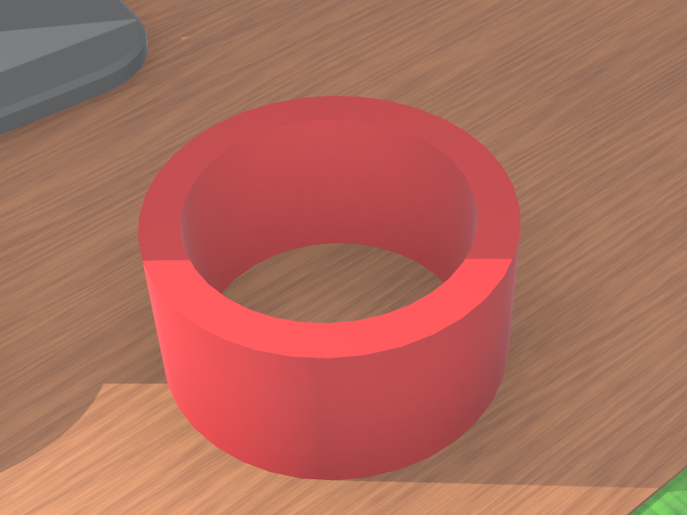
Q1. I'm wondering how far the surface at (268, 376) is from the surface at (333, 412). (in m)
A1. I'd say 0.019 metres.

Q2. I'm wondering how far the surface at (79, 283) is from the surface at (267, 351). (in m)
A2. I'd say 0.105 metres.

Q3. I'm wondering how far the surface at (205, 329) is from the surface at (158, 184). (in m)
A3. I'd say 0.054 metres.

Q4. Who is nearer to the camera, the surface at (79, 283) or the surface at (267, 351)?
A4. The surface at (267, 351), I think.

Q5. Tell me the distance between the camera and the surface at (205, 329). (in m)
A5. About 0.289 metres from the camera.

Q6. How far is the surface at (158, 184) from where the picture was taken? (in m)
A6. 0.326 metres or so.

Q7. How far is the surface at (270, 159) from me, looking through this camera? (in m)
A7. Maybe 0.348 metres.

